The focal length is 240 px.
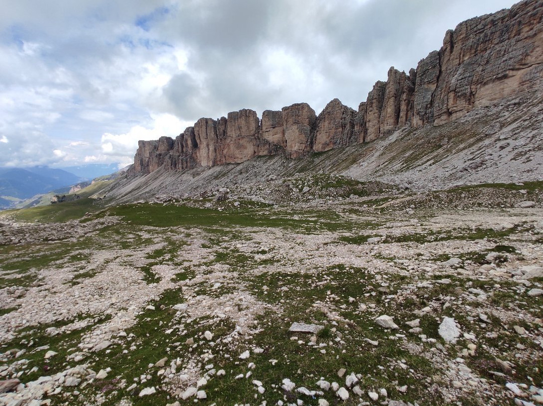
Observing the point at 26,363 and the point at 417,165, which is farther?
the point at 417,165

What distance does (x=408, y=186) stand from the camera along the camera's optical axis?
60.1m

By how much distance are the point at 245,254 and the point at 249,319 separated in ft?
40.0

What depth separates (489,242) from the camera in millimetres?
15688

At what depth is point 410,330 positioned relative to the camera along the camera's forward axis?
324 inches

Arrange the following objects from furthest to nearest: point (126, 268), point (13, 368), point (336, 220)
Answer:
1. point (336, 220)
2. point (126, 268)
3. point (13, 368)

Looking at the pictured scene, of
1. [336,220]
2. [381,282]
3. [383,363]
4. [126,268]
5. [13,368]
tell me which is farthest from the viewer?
[336,220]

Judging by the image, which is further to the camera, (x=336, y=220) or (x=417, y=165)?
(x=417, y=165)

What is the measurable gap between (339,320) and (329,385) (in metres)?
3.46

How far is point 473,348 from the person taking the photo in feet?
22.7

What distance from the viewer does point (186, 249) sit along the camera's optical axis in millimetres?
26859

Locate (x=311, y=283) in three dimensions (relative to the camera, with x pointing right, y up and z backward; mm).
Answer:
(2269, -4523, -13625)

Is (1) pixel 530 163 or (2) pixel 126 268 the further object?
(1) pixel 530 163

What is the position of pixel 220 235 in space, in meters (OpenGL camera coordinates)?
(-7.03, -4.51, -33.81)

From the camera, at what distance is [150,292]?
14938 millimetres

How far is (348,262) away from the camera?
16.3 metres

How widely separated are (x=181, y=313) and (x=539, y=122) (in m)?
93.4

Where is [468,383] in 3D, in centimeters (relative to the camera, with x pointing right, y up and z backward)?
(470, -431, -580)

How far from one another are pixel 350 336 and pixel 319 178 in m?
59.0

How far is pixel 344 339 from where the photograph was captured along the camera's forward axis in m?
8.12

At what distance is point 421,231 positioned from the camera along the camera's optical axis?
2178 cm

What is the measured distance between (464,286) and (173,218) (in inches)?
2097

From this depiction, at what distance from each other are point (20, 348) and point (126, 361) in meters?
5.64
